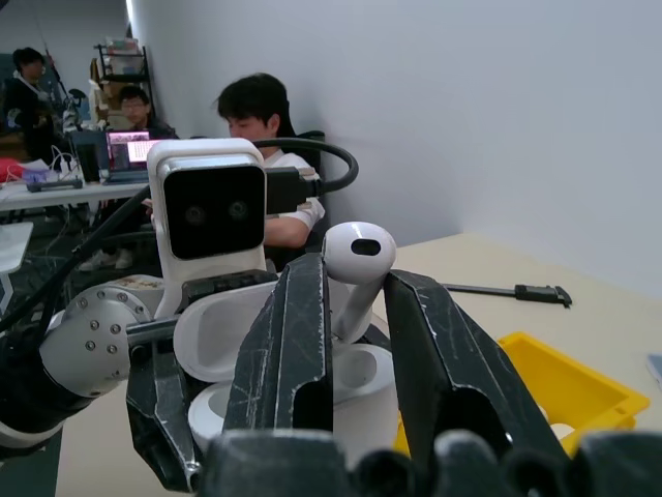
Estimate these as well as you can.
Give me the range from the camera to point [212, 310]. Use m. Round it. Just the number. Answer: 0.13
Relative to the camera, is point [307, 348] farther off than point [235, 283]? Write 1 for yes and 0 for no. Answer: 0
I'm trying to figure out if point [183, 284] or point [156, 461] is closer to the camera. Which? Answer: point [156, 461]
does point [185, 403] sit closer to the lens than point [49, 435] does
Write 1 for yes and 0 for no. Answer: 1
